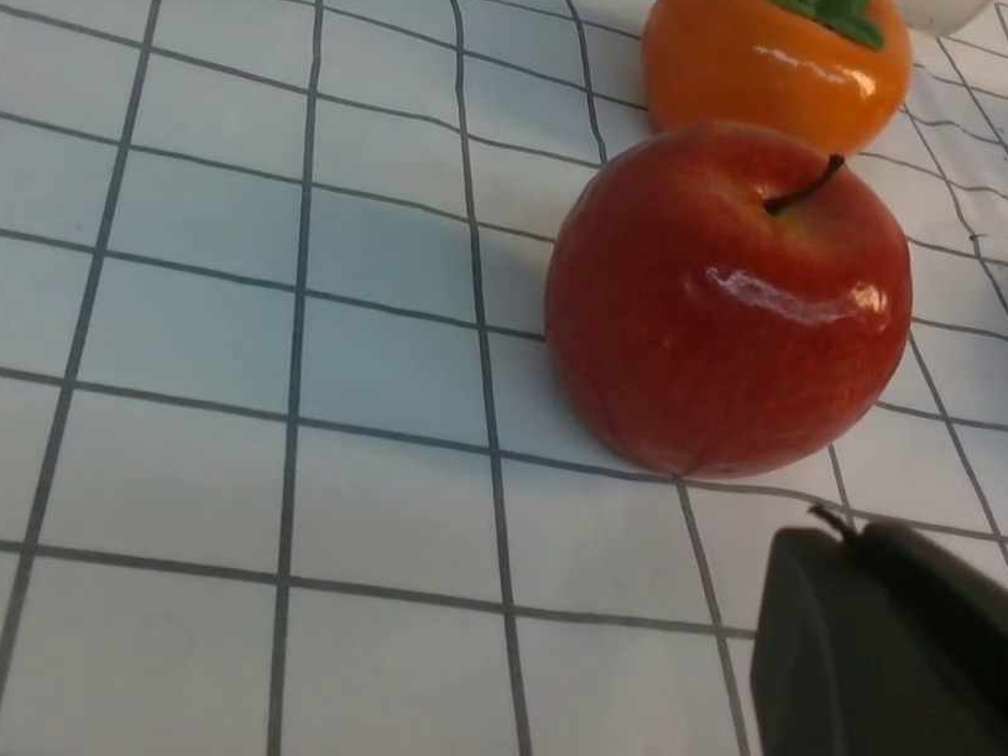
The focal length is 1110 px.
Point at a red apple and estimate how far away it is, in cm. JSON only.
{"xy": [727, 296], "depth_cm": 21.8}
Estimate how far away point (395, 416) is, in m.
0.248
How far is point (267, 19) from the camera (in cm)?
33.9
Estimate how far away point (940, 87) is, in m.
0.460
